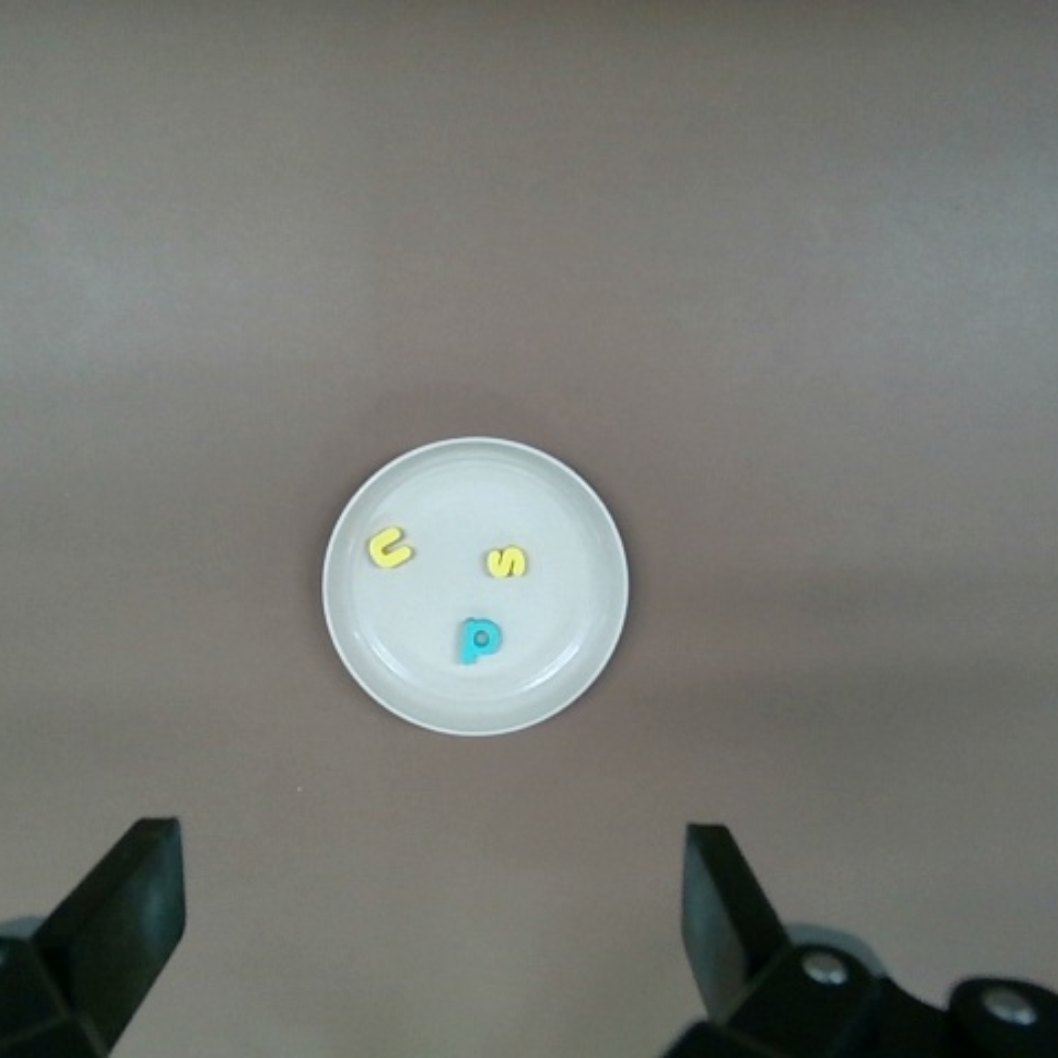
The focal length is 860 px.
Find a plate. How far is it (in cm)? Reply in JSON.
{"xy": [474, 589], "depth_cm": 57.1}
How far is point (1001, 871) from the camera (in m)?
0.608
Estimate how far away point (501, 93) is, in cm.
53.0
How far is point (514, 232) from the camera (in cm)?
54.2
